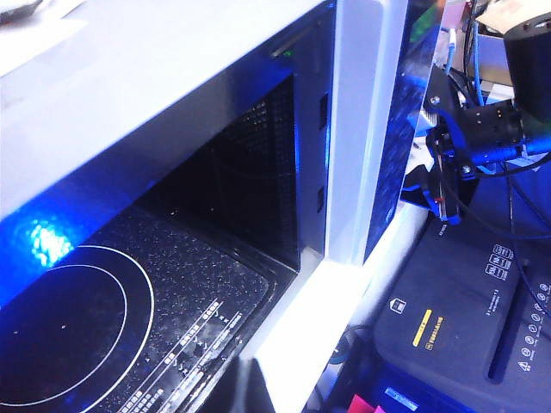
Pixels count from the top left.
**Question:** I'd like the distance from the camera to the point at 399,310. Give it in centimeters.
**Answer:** 63.0 centimeters

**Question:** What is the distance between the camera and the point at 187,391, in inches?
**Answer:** 10.8 inches

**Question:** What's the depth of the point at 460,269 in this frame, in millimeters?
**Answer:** 673 millimeters

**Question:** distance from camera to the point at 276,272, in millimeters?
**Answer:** 334 millimeters

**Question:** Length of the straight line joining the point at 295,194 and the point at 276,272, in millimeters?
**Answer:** 92 millimeters

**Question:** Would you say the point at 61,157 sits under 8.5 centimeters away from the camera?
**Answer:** No

